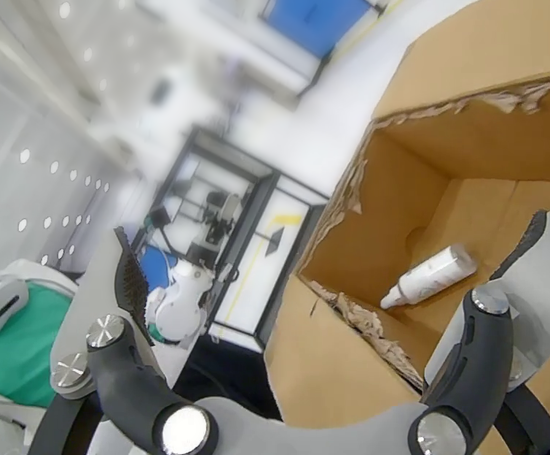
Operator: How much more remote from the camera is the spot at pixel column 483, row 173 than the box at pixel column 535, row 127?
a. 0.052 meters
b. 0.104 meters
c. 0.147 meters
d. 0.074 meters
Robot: c. 0.147 meters
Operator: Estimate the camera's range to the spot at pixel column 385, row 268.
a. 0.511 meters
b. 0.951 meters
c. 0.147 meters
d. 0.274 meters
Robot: a. 0.511 meters
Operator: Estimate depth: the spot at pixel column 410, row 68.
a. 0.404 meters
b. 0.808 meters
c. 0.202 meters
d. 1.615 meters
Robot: a. 0.404 meters
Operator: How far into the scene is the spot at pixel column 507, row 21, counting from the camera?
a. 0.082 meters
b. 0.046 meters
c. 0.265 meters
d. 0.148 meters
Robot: c. 0.265 meters
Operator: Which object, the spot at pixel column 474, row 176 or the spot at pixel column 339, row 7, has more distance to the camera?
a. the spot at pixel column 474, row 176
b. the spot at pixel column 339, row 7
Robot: b. the spot at pixel column 339, row 7
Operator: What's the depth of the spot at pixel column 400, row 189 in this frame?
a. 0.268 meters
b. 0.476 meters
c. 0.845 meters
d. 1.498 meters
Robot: b. 0.476 meters
